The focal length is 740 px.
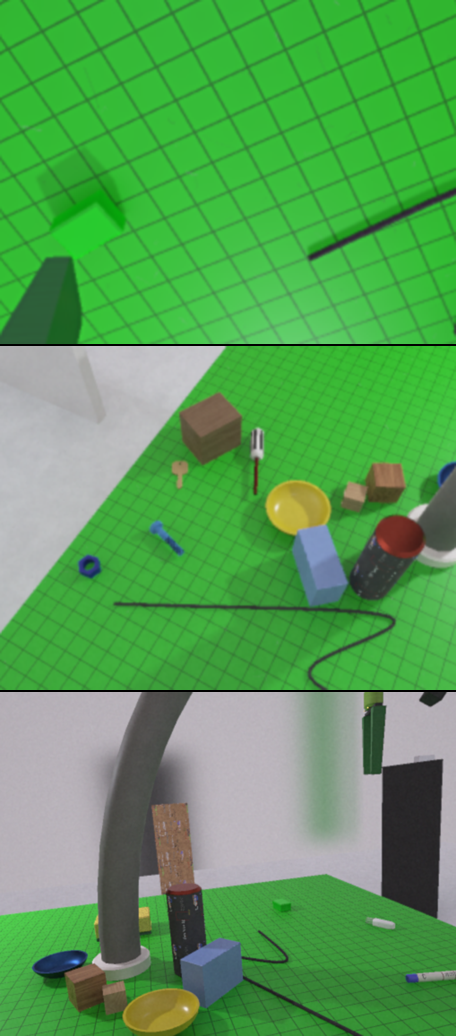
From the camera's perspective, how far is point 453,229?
0.471m

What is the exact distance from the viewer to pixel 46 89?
42.4 centimetres

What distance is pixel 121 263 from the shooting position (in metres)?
0.488

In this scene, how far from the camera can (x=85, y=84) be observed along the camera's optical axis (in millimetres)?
422

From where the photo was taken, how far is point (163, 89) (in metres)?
0.423

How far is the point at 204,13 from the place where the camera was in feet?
1.314

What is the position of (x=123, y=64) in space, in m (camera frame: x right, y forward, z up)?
(-0.059, 0.416, 0.059)

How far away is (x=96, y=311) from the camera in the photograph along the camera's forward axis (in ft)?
1.672

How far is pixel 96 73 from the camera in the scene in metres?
0.419

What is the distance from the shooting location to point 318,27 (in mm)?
404

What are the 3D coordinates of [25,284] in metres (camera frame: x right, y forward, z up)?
(-0.138, 0.498, -0.076)
